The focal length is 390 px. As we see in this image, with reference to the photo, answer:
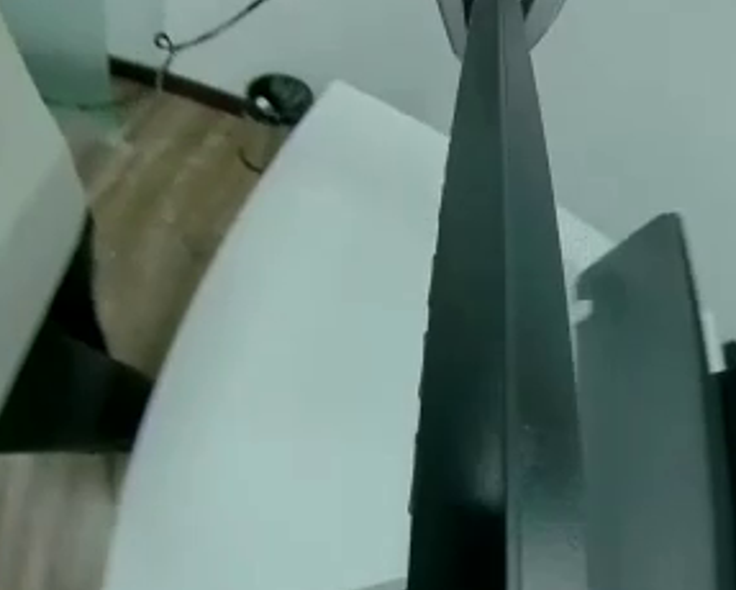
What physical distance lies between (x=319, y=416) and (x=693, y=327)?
19.54 inches

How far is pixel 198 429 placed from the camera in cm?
43.0

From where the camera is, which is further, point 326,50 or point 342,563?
point 326,50

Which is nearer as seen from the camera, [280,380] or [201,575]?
[201,575]

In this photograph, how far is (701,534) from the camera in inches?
9.87

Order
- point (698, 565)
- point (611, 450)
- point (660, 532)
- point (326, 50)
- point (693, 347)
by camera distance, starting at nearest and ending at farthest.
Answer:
point (698, 565) → point (660, 532) → point (693, 347) → point (611, 450) → point (326, 50)

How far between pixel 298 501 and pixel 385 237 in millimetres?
397

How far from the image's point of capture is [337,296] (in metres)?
0.554

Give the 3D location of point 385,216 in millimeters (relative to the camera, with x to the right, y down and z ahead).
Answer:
(26, -125, 644)

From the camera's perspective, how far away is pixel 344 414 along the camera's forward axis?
476 millimetres

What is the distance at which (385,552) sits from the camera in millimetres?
400

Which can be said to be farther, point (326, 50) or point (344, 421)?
point (326, 50)

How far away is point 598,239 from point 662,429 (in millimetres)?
577

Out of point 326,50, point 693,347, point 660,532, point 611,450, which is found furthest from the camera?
point 326,50

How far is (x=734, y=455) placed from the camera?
332 millimetres

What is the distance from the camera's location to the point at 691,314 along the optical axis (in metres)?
0.396

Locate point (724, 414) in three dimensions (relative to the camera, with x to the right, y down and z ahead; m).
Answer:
(0.492, 0.150, 0.375)

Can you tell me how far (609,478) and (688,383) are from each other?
0.180m

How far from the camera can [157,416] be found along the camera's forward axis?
425 mm

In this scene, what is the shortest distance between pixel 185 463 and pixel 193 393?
0.078 metres

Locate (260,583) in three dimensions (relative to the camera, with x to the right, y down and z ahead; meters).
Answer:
(-0.136, 0.296, 0.361)

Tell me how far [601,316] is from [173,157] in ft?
6.148

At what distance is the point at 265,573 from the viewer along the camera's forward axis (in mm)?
367
